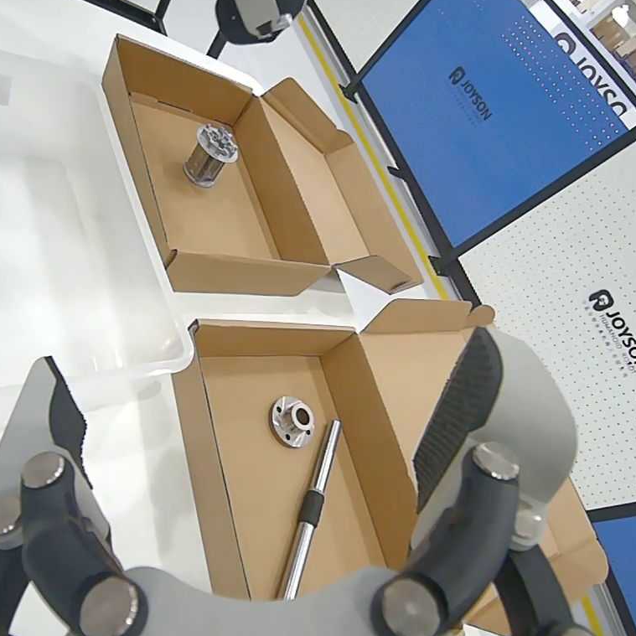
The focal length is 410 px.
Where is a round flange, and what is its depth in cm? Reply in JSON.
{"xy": [292, 418], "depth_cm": 41.5}
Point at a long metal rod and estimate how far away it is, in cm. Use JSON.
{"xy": [313, 498], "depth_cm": 37.6}
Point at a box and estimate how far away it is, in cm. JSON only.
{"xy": [299, 206], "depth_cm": 53.8}
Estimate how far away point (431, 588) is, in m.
0.060
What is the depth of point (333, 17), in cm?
261.6
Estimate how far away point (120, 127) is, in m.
0.453
